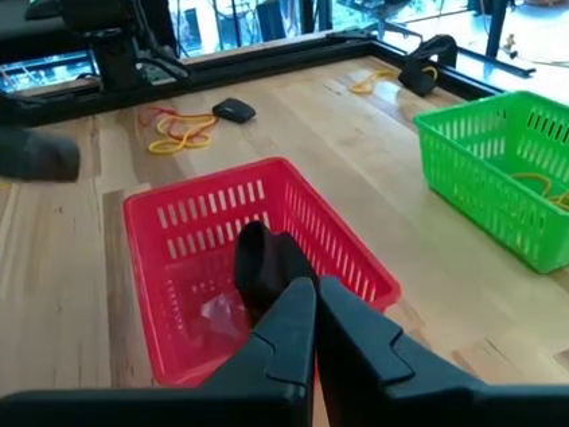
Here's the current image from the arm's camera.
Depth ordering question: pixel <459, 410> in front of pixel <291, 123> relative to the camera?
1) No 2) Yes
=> 2
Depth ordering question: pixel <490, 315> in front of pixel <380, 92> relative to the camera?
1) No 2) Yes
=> 2
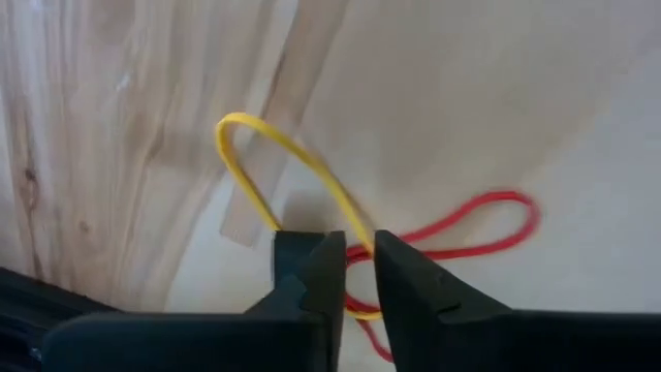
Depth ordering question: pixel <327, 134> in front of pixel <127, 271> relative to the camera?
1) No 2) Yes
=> 2
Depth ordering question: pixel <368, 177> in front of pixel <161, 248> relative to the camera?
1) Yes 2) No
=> 1
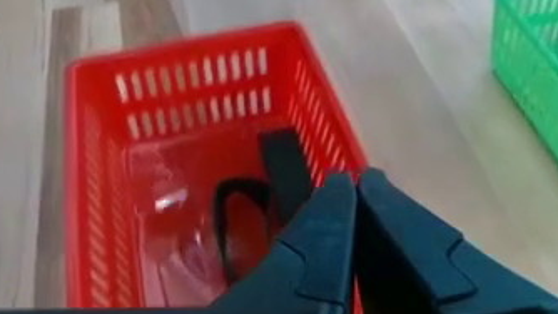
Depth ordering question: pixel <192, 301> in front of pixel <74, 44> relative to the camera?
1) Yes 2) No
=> 1
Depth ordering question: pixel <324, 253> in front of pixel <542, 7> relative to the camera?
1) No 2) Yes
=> 2
